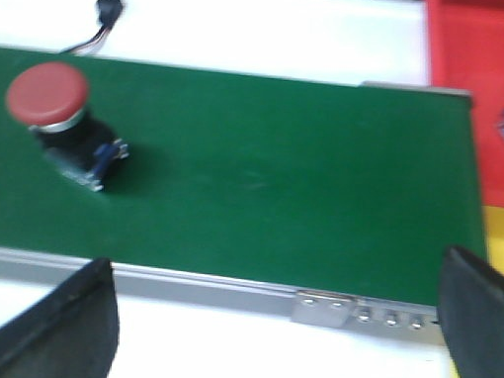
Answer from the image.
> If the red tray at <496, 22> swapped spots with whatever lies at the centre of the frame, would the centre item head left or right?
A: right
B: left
A: right
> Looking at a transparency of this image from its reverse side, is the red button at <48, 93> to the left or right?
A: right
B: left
A: right
